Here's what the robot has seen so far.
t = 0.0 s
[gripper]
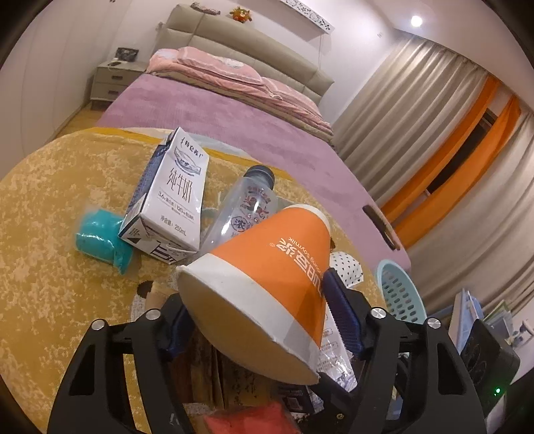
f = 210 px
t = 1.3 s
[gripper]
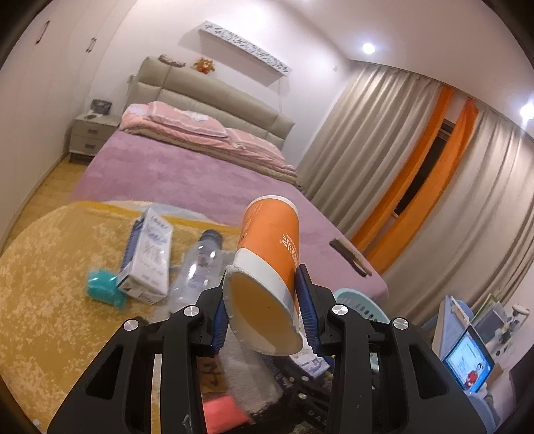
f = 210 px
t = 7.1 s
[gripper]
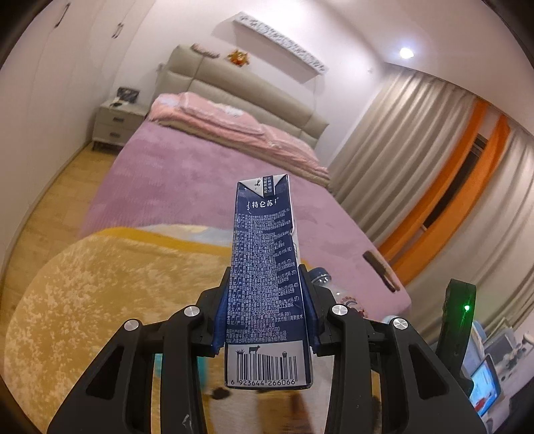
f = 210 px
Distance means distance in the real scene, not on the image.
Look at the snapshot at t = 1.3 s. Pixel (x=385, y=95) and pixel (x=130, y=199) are 268 cm apart.
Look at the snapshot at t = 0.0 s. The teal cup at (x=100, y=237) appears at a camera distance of 11 cm.
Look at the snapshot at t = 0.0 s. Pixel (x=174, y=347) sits 6 cm from the camera.
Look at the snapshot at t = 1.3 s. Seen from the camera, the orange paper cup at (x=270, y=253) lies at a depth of 11 cm.
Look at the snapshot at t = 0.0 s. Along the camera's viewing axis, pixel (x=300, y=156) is 110 cm out.
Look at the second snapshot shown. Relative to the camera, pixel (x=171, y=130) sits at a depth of 125 cm.
